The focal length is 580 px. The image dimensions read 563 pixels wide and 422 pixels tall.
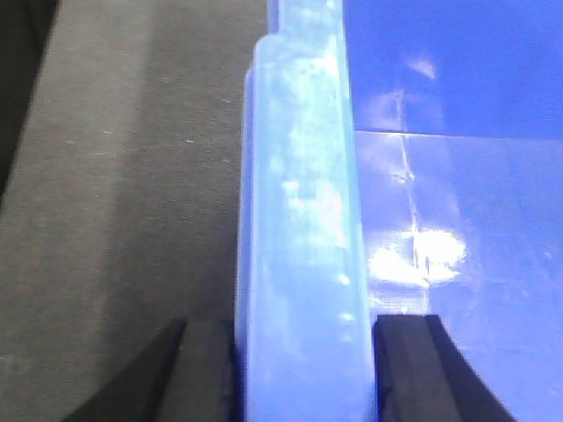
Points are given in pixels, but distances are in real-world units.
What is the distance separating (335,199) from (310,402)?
0.037m

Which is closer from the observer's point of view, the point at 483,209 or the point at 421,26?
the point at 421,26

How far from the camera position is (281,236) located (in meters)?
0.106

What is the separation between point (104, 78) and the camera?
0.384m

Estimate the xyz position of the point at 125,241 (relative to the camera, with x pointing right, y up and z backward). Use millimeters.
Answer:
(-87, -17, -330)

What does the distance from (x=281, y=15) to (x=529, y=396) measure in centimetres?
22.6

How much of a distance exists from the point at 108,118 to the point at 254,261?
0.960ft

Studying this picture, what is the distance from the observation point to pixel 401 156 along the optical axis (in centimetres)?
33.4

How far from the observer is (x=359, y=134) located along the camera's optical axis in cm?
34.2

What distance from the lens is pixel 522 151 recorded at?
0.338 meters

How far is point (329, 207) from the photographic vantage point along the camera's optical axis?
109 millimetres

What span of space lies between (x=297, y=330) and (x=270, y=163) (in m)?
0.033

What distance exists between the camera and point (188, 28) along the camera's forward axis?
40.8 cm

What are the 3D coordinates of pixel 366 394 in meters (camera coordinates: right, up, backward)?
(0.013, -0.029, -0.093)

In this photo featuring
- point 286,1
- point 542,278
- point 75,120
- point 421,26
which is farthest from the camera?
point 75,120

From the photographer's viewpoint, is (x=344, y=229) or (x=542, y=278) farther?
(x=542, y=278)

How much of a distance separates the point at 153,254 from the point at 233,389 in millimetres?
244

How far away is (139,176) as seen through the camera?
35.0 centimetres

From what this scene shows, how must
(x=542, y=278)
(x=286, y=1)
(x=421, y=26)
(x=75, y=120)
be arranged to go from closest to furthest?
1. (x=286, y=1)
2. (x=421, y=26)
3. (x=542, y=278)
4. (x=75, y=120)

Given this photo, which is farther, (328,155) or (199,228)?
(199,228)

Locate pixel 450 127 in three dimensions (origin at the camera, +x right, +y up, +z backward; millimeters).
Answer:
(98, 48, -332)

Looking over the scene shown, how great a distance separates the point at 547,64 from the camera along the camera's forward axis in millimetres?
284

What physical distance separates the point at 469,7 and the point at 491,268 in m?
0.133
